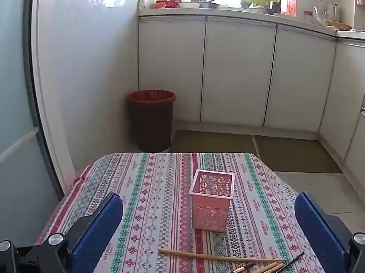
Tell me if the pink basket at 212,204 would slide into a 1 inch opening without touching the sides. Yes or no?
no
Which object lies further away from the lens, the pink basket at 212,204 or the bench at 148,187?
the bench
